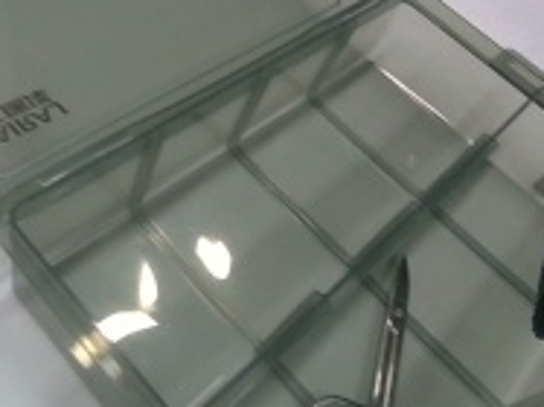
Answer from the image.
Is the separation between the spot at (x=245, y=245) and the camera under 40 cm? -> Yep.
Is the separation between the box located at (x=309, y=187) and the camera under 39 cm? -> Yep.
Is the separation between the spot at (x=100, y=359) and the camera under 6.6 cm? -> Nope.
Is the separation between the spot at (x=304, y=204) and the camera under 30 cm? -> Yep.
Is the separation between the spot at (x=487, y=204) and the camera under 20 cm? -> Nope.
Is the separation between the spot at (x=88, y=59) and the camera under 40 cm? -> Yep.
